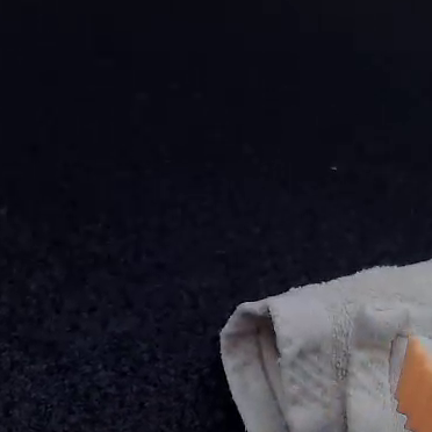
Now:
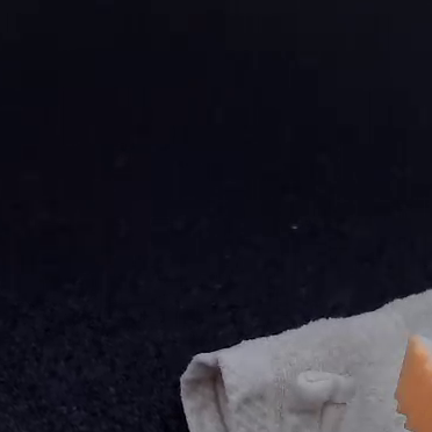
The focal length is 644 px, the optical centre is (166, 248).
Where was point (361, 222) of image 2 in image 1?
[402, 165]
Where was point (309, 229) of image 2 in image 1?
[349, 170]
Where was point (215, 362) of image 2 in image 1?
[265, 311]
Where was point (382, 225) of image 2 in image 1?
[423, 170]
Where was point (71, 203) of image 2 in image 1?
[90, 139]
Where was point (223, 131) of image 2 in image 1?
[251, 67]
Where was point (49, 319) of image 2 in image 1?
[68, 266]
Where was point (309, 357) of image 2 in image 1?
[369, 307]
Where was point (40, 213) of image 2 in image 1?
[55, 149]
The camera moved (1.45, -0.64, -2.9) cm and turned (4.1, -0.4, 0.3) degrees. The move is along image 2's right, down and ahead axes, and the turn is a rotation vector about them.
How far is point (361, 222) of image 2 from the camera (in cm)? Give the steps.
In image 1: (402, 165)
Lens distortion: too large to triangulate
Depth ≈ 31.7 cm
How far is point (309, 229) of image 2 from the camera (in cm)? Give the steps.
In image 1: (349, 170)
Lens distortion: too large to triangulate
Depth ≈ 31.1 cm
